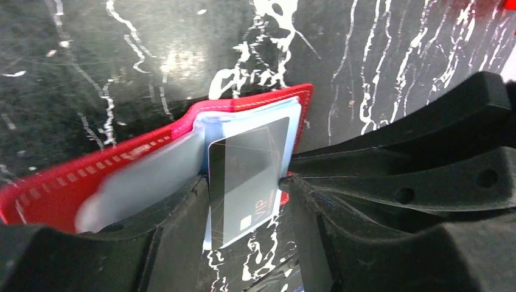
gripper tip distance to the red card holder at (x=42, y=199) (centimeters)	9.5
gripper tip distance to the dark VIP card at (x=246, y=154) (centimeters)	1.5
